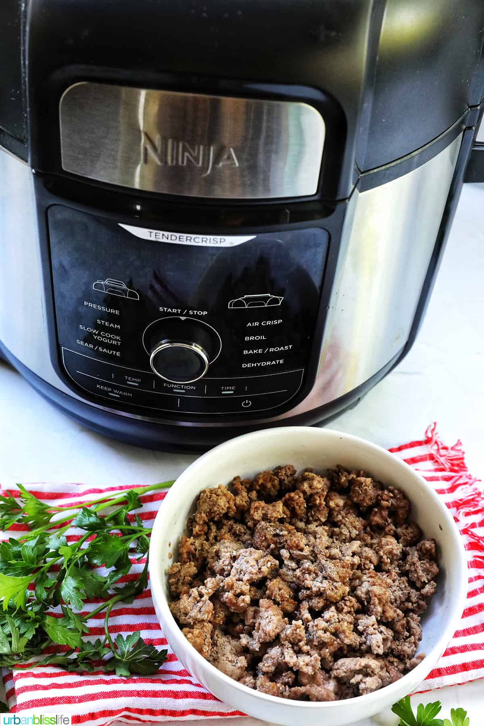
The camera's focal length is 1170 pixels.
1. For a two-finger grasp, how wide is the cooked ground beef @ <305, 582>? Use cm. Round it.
15 centimetres
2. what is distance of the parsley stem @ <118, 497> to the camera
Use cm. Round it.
79 centimetres
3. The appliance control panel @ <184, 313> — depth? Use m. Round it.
0.70 metres
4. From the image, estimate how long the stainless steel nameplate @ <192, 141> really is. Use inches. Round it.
5 inches
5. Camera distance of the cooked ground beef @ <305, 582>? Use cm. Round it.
68 centimetres
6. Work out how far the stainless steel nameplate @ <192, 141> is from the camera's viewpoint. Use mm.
618 millimetres
